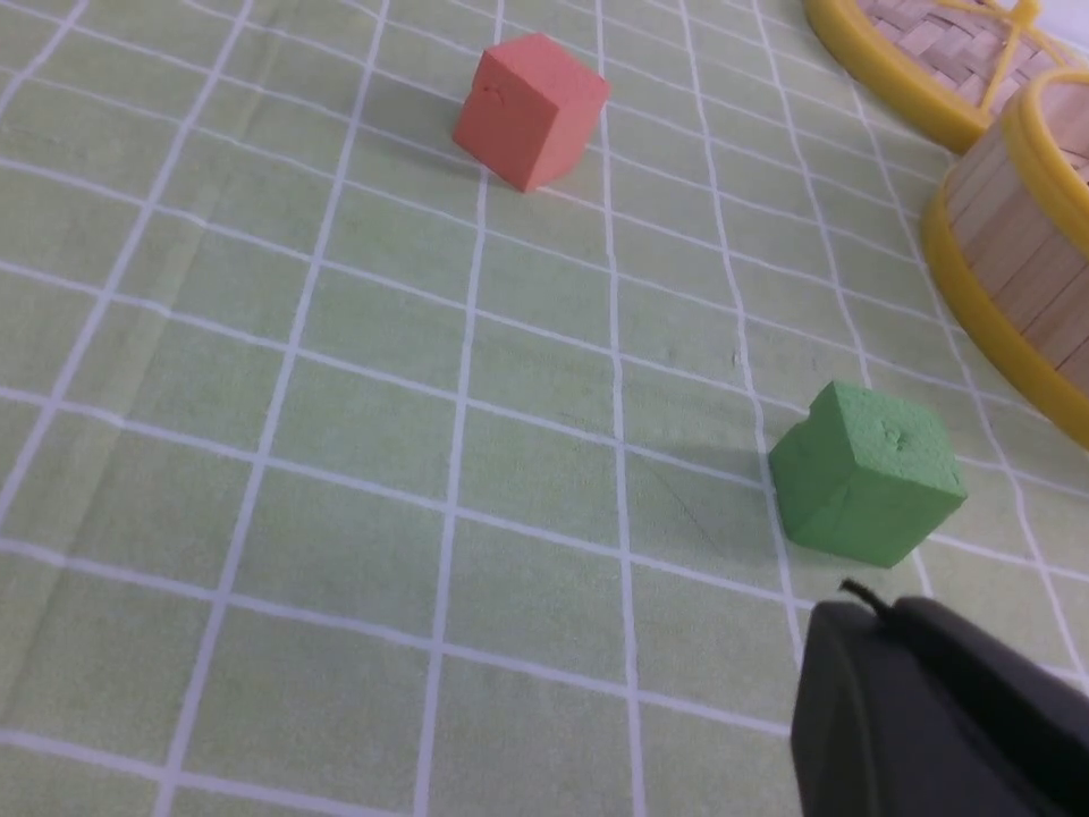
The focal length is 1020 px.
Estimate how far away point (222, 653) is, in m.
0.21
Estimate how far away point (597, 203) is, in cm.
37.1
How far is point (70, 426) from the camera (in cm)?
23.4
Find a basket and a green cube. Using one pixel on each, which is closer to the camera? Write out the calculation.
Basket: at (1048, 295), depth ≈ 37.6 cm
Green cube: at (866, 488), depth ≈ 27.3 cm
Compare the depths: 27.3 < 37.6
Answer: green cube
